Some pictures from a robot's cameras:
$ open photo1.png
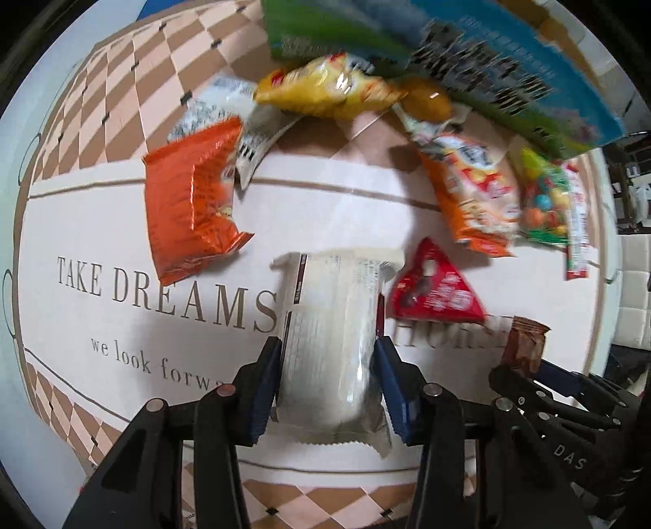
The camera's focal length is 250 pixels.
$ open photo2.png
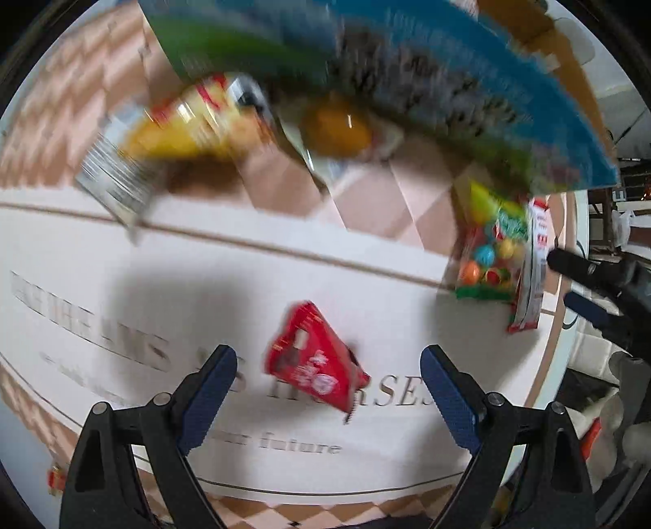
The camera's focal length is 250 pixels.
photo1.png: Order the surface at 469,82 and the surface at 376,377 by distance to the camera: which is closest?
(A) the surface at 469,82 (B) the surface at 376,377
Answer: B
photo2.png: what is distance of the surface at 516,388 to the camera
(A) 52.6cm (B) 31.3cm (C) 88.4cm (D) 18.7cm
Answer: D
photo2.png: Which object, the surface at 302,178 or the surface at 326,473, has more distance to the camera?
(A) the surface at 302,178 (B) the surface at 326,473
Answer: B
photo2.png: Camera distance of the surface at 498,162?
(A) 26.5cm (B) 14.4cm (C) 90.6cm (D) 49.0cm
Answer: B
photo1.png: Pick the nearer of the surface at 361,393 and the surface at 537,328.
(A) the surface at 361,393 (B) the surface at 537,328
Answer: A
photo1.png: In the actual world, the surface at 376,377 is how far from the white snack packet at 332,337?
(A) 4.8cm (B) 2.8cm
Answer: B
